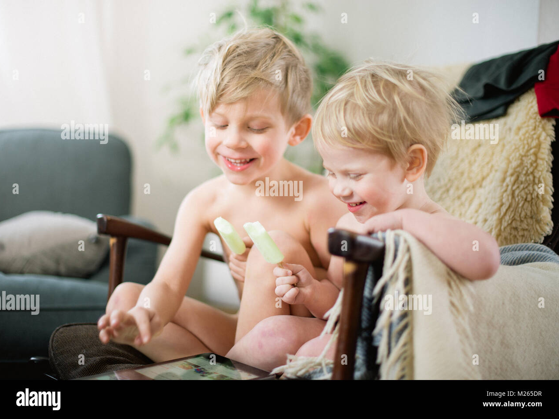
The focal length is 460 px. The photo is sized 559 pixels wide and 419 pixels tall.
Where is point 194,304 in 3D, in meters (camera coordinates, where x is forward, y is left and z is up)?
(1.01, 0.19, -0.21)

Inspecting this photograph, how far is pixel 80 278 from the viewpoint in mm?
1389

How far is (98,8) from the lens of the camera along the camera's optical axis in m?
2.13

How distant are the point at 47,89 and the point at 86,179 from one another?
0.54 m

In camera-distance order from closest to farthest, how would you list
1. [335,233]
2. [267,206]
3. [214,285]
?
[335,233], [267,206], [214,285]

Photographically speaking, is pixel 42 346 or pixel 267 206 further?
pixel 42 346

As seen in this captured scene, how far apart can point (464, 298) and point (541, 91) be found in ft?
1.78

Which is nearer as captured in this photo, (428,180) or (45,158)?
(428,180)

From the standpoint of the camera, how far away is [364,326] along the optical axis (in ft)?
2.03

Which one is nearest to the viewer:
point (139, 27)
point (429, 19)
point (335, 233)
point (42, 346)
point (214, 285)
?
point (335, 233)

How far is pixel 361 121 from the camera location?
2.24ft

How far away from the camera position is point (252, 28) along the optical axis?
0.93m

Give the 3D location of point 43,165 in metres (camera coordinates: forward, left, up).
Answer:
(1.79, 0.91, 0.17)

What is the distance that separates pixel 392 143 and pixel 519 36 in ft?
2.41

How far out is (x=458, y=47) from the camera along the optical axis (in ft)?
4.52

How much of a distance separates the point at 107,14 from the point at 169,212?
37.9 inches

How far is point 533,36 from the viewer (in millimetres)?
1113

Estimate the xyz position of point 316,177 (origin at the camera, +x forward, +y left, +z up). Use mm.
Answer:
(964, -78, 68)

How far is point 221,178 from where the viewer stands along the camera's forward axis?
1011 millimetres

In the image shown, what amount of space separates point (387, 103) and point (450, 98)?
14 centimetres

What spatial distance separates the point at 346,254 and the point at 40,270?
3.72 ft

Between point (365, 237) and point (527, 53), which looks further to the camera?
point (527, 53)

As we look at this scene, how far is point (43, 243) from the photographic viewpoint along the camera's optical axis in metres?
1.37
